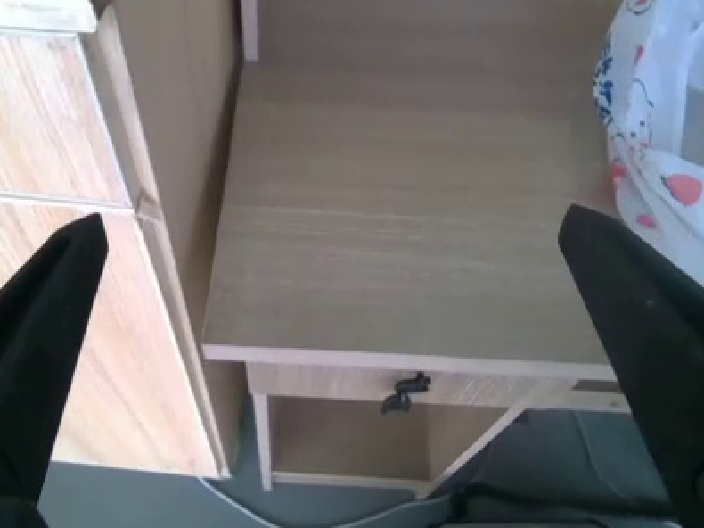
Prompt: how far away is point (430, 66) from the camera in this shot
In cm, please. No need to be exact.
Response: 62 centimetres

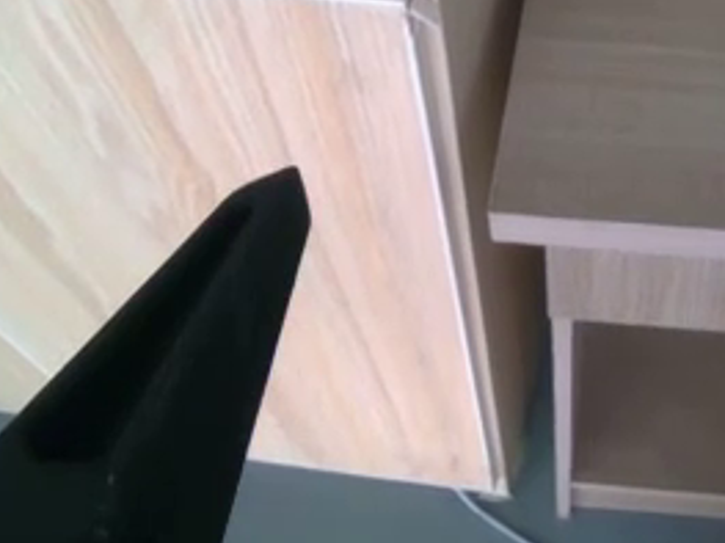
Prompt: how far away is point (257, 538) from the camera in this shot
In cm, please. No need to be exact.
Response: 112 centimetres

